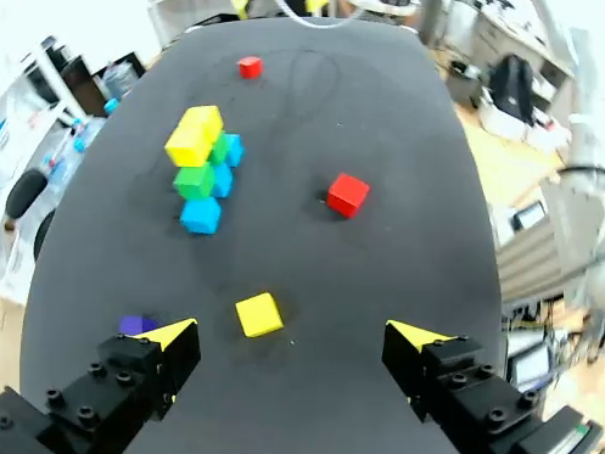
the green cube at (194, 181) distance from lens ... 23.4 cm
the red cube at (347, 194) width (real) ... 3.5 cm
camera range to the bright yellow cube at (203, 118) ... 23.4 cm
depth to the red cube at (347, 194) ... 25.3 cm
